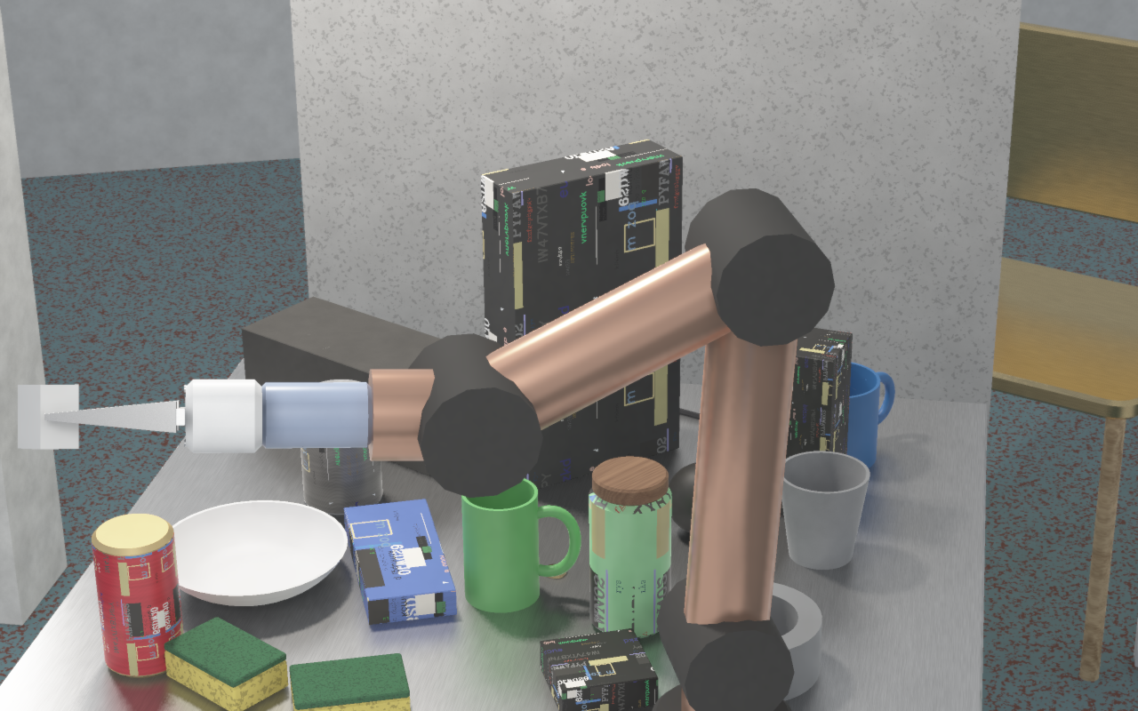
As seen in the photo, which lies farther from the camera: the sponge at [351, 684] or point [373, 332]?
Point [373, 332]

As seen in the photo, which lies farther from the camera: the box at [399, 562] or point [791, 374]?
The box at [399, 562]

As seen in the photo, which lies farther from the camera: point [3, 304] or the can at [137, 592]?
Point [3, 304]

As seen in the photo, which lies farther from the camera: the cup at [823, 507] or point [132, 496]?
Point [132, 496]

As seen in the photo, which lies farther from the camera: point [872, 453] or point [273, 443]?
Point [872, 453]

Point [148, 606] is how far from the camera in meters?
1.79 metres

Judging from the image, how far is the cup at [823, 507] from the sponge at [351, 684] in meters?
0.45 metres

